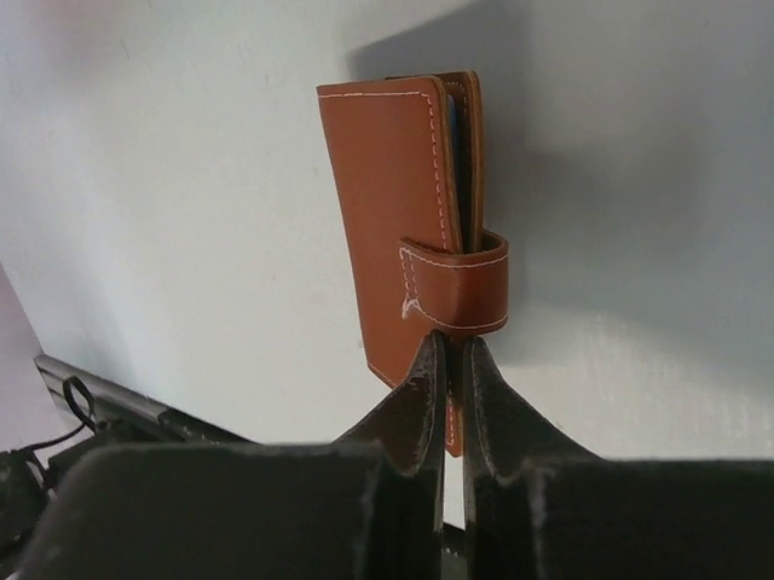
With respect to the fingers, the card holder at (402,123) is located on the left.
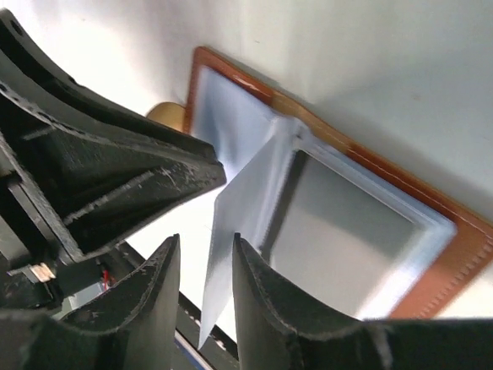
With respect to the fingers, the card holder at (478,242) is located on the right.
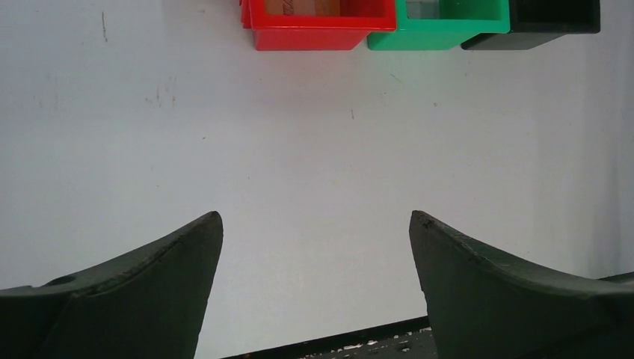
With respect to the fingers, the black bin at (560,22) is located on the right.
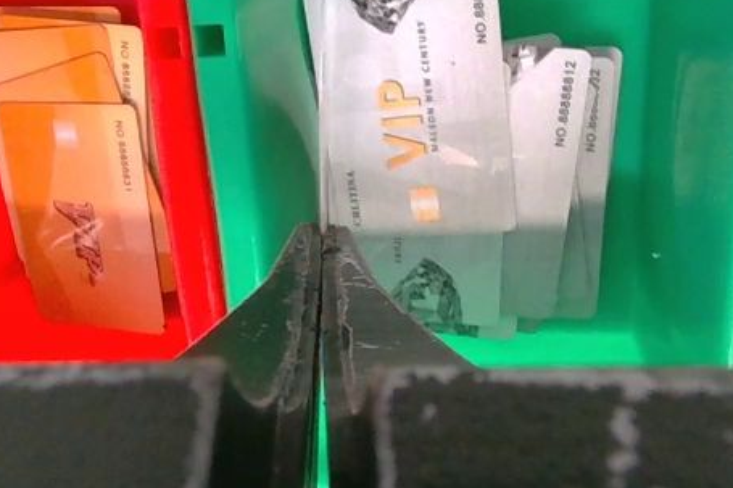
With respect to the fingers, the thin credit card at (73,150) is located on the left.
